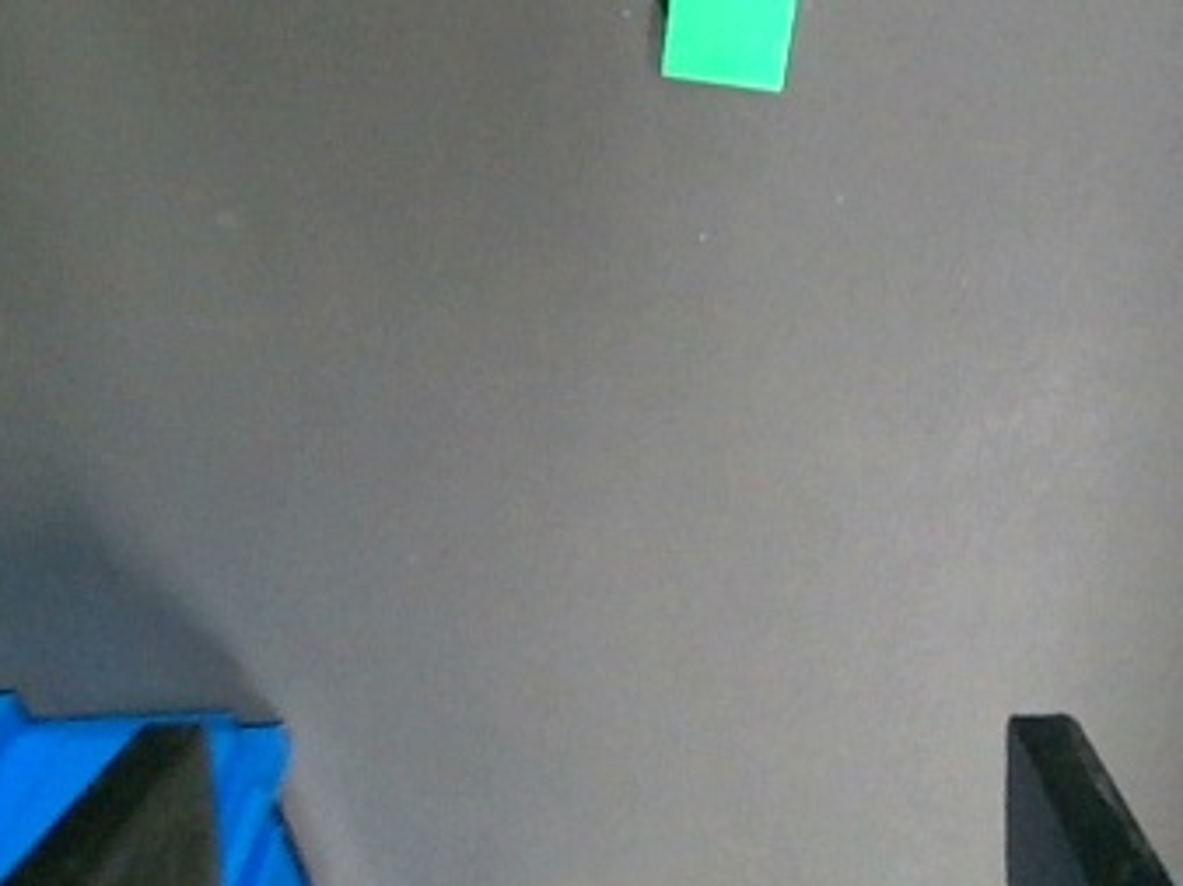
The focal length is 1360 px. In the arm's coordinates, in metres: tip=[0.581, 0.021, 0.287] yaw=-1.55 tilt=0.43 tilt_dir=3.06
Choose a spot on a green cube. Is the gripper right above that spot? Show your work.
Green cube: at (733, 5)
Spot straight below the gripper: (702, 59)
Gap right in the image ≈ 0.008 m
Gap up in the image ≈ 0.016 m
Image right, in the arm's axes = (cos(yaw), sin(yaw)) = (cos(-1.55), sin(-1.55)) = (0.021, -1.000)
Image up, in the arm's axes = (-sin(yaw), cos(yaw)) = (1.000, 0.021)
Move = gap right × image right + gap up × image up = 0.008 × (0.021, -1.000) + 0.016 × (1.000, 0.021) = (0.016, -0.008) m
Target = tip + move = (0.581, 0.021) + (0.016, -0.008) = (0.597, 0.013) m
Length of the move = √(0.016² + (-0.008)²) = 0.018 m
Lined up (within 0.02 m)? 0.018 < 0.02, so yes
